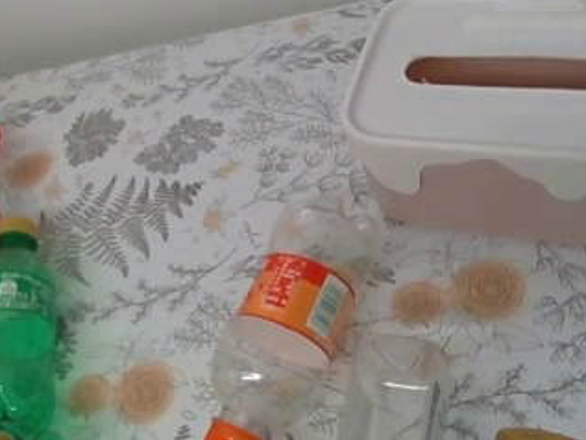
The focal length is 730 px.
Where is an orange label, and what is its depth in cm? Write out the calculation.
Position in the image: (298, 294)
Edge pixels: (258, 277), (349, 323)
Size in pixels = √((349 − 258)² + (323 − 277)²) = 102 px
Real size ≈ 5.6 cm
Depth = focal length × real size ÷ size in pixels = 730 × 5.6 ÷ 102 = 40.1 cm
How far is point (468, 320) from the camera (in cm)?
41.0
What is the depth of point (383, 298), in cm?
43.6
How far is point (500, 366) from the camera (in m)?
0.389
